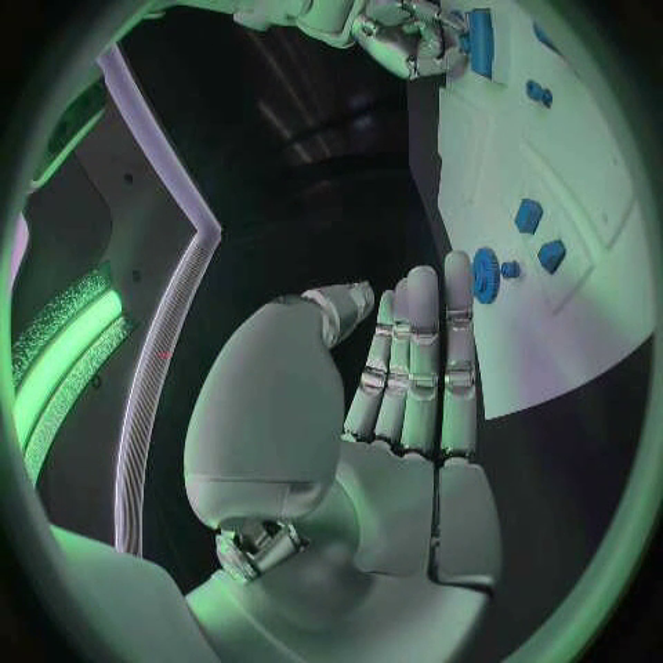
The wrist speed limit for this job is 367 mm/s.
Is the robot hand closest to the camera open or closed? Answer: The robot hand closest to the camera is open.
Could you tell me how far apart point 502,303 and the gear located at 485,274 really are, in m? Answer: 0.036 metres.
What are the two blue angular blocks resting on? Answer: The two blue angular blocks are resting on the pale tabletop.
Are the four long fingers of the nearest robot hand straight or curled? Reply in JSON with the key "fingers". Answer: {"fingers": "straight"}
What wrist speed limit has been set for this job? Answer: The wrist speed limit for this job is 367 mm/s.
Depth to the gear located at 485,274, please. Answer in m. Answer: 0.186 metres.
